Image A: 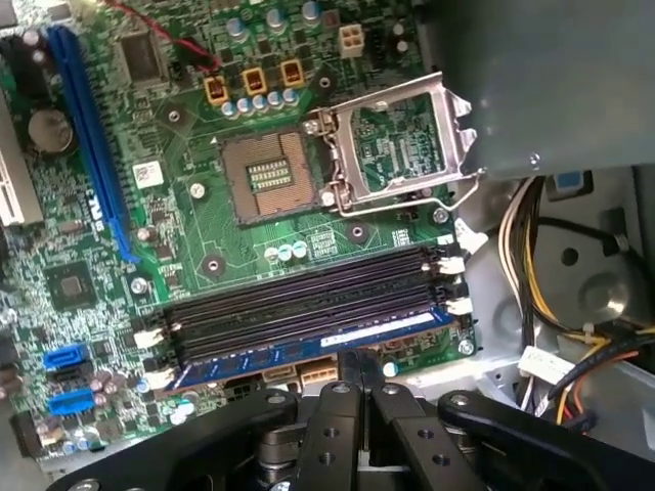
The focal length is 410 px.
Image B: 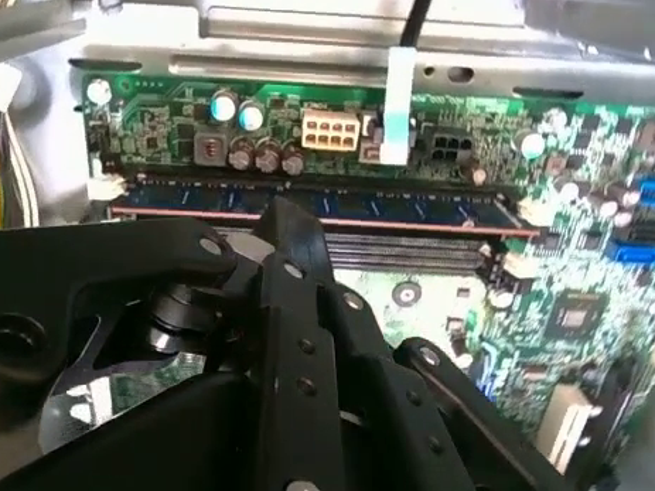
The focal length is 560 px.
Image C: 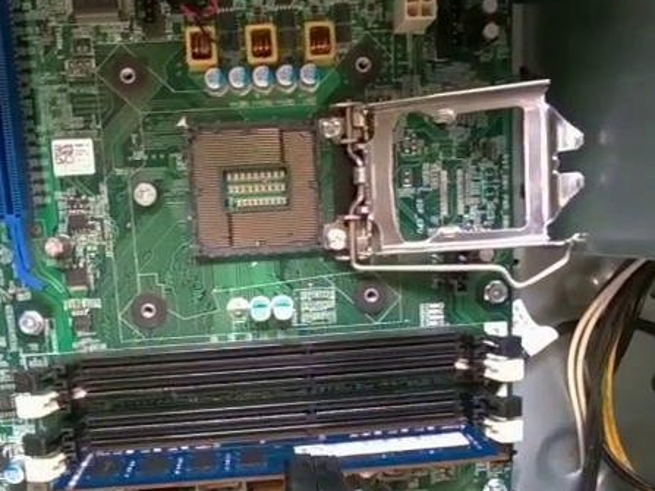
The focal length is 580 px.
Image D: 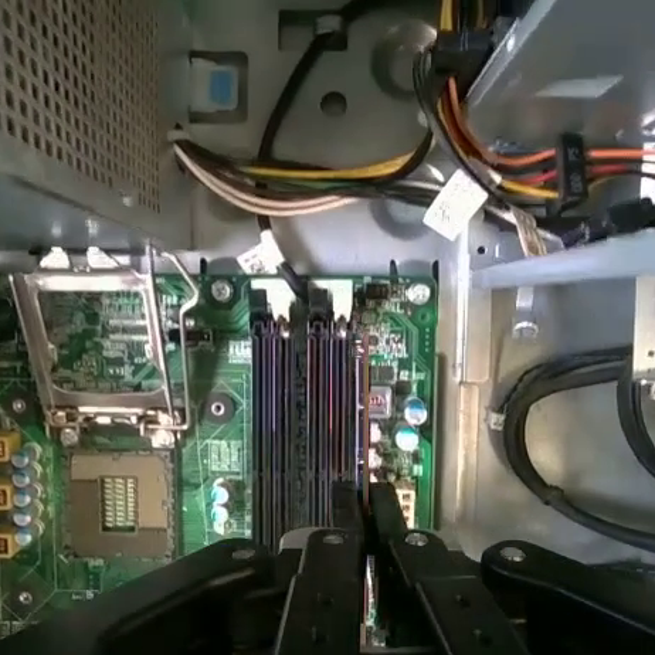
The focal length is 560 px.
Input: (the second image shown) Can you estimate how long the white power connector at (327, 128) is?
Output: 1.9 cm
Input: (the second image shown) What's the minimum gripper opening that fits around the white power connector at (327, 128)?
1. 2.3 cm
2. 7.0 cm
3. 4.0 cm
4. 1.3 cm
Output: 4.
